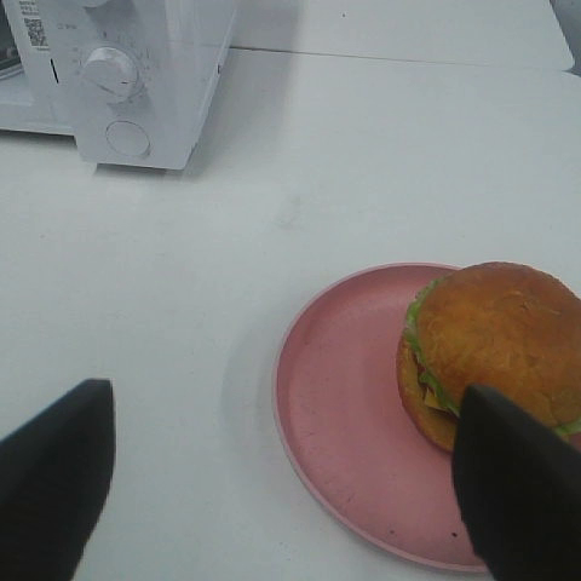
Operator: Is the burger at column 502, row 356 beyond where the jaws end up after a 31cm advance along their pointing direction? Return a boolean.
Robot: false
Operator: How far left or right of the fingertips is the pink plate at column 338, row 413? I need it in centimetres.
Robot: I'd say 3.5cm right.
Operator: How far in front of the tool tip does the pink plate at column 338, row 413 sit along the gripper's axis, ignoring sideways offset? I need it in centimetres.
Robot: Around 22.8cm to go.
Operator: Along the approach vector, what's the offset from the TCP to the microwave at column 127, row 73? I need it in centimetres.
Robot: Roughly 36.2cm ahead of the tips.
Operator: Left of the end effector or right of it, where's the burger at column 502, row 356?
Robot: Right, I think.
